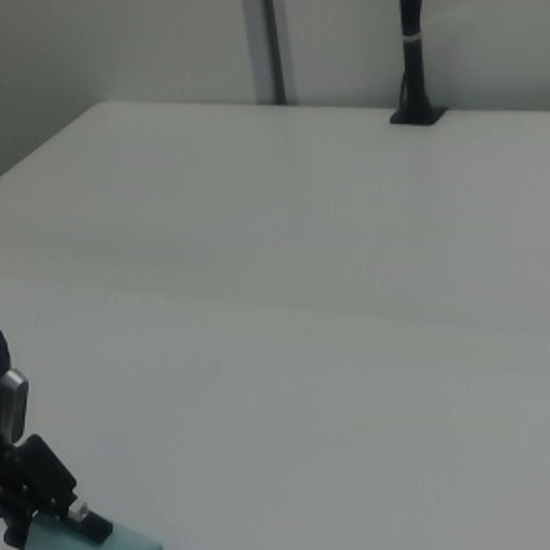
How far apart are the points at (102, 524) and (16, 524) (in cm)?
9.6
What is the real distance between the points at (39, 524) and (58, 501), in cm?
3.9
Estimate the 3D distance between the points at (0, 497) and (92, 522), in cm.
9.2
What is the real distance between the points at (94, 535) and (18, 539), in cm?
9.6
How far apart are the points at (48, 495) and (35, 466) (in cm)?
2.8
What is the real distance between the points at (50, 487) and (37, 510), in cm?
4.7
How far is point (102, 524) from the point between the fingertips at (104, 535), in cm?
1.1
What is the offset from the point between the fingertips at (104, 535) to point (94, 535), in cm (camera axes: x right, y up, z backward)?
-0.7, 0.2, 1.4
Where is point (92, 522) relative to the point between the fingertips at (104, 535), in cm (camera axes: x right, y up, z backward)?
-0.8, 1.3, 1.4
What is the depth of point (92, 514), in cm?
99.9
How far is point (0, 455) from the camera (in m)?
0.993
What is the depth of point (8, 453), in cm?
99.2
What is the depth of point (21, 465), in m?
0.979
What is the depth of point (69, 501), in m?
1.000
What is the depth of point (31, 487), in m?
1.003
